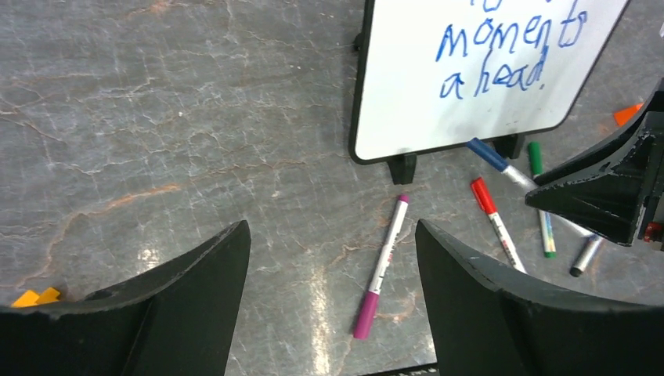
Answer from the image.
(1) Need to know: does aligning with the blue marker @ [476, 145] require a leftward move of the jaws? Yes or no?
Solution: no
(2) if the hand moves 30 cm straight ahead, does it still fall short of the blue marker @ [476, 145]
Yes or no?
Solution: no
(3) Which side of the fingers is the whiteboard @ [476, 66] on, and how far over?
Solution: I'd say 12.8 cm to the right.
